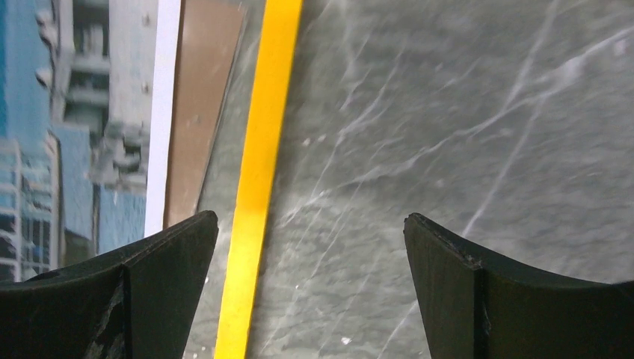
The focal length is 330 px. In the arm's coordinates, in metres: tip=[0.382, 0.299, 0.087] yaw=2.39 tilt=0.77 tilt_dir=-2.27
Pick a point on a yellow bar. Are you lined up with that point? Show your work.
Yellow bar: pixel (245, 229)
Spot straight below the gripper: (321, 194)
Offset right in the image ≈ -0.048 m
Offset up in the image ≈ -0.020 m
Image right, in the arm's axes = (cos(yaw), sin(yaw)) = (cos(2.39), sin(2.39)) = (-0.731, 0.683)
Image up, in the arm's axes = (-sin(yaw), cos(yaw)) = (-0.683, -0.731)
Move = offset right * image right + offset up * image up = -0.048 * (-0.731, 0.683) + (-0.020) * (-0.683, -0.731) = (0.049, -0.018) m
Target = tip + move = (0.382, 0.299) + (0.049, -0.018) = (0.431, 0.281) m
Length of the move = sqrt(0.049^2 + (-0.018)^2) = 0.052 m
Lined up (within 0.02 m)? 0.052 >= 0.02, so no
